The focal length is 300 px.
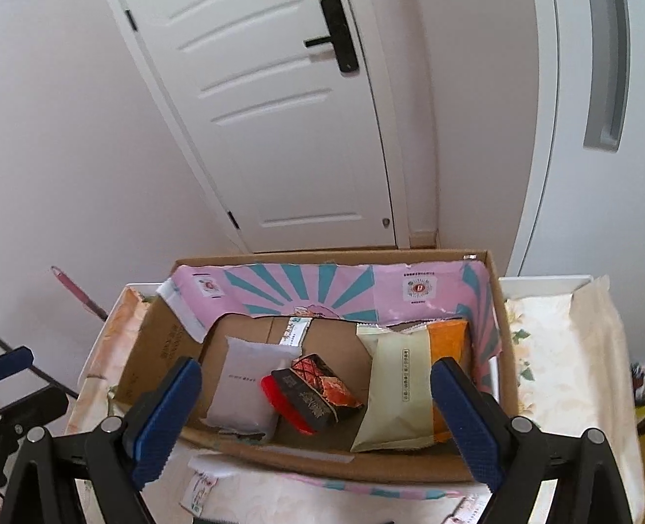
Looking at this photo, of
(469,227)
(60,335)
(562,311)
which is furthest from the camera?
(60,335)

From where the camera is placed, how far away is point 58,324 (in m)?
0.609

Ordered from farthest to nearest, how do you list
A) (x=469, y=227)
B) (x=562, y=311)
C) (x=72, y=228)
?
(x=72, y=228) > (x=469, y=227) > (x=562, y=311)

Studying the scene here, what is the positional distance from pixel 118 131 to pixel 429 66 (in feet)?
3.408

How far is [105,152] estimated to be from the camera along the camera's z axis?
77.7 cm

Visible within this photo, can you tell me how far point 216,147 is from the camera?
1133mm

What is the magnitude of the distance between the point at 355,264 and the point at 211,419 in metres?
0.200

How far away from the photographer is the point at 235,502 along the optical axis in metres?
0.211

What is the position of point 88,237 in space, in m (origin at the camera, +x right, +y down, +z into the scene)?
(-0.731, -0.089, 0.736)

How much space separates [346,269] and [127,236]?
3.130 feet

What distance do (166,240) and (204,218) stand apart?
0.263 m

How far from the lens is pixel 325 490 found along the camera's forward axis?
8.24 inches

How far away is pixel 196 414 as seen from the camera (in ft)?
0.906

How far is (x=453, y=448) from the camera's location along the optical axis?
19.5 cm

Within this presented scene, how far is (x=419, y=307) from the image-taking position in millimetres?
274

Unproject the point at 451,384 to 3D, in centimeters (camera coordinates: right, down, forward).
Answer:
(4.4, 4.1, 9.0)

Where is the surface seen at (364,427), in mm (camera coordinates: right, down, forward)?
(34, 130, 210)

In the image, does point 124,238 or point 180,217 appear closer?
point 124,238

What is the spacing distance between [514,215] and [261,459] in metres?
0.312

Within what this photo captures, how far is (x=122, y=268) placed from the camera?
2.864ft

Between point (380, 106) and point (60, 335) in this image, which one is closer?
point (60, 335)

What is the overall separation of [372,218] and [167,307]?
1.106m

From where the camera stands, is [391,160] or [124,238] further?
[391,160]
